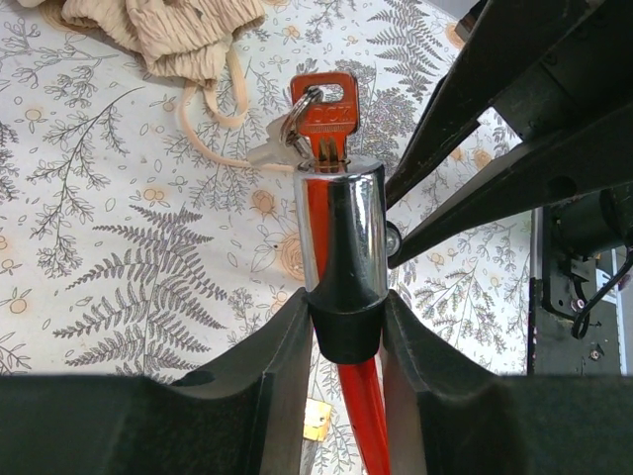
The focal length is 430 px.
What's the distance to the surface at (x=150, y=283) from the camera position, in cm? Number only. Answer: 30.1
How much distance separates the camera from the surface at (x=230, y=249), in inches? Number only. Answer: 12.9
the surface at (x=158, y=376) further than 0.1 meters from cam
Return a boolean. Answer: true
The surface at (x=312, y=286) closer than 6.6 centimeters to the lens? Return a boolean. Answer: false
